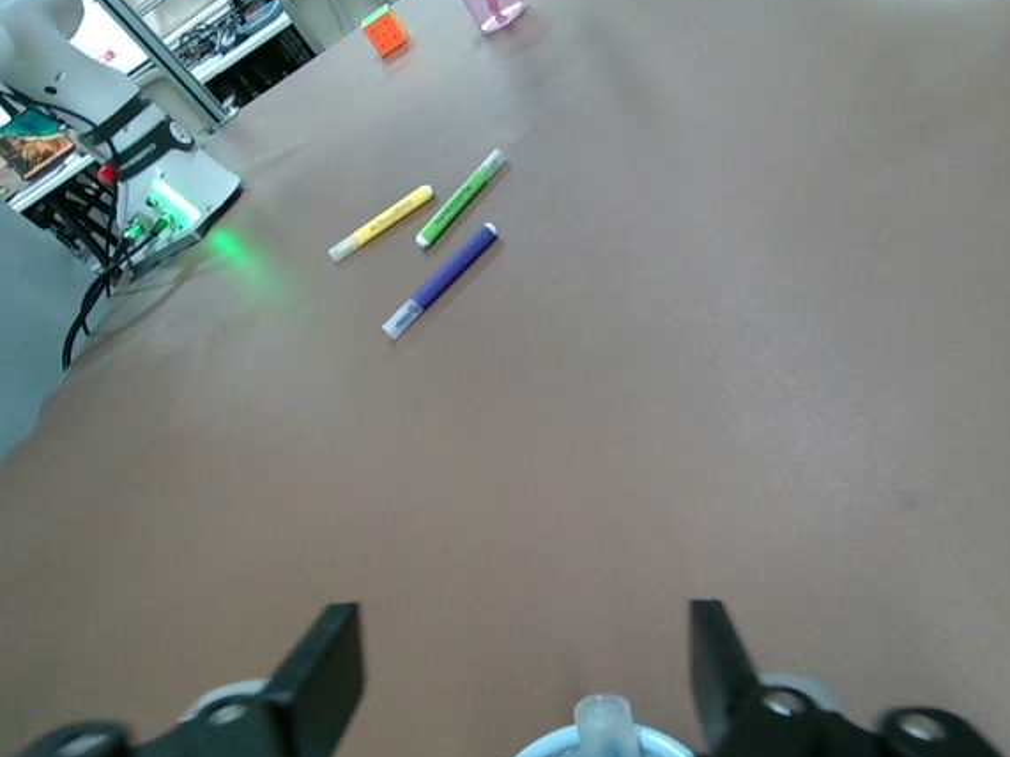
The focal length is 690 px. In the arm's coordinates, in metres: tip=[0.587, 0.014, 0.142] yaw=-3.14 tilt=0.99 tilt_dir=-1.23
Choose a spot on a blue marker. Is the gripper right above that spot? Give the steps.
Blue marker: at (607, 734)
Going straight down, the gripper lands at: (608, 687)
Error right in the picture: about 0.000 m
Error up in the picture: about -0.013 m
Picture right, in the arm's axes = (cos(yaw), sin(yaw)) = (cos(-3.14), sin(-3.14)) = (-1.000, -0.002)
Picture up, in the arm's axes = (-sin(yaw), cos(yaw)) = (0.002, -1.000)
Move = error right * picture right + error up * picture up = 0.000 * (-1.000, -0.002) + (-0.013) * (0.002, -1.000) = (0.000, 0.013) m
Goal = tip + move = (0.587, 0.014) + (0.000, 0.013) = (0.587, 0.027) m
Distance to move = sqrt(0.000^2 + 0.013^2) = 0.013 m
Lined up (within 0.02 m)? 0.013 < 0.02, so yes
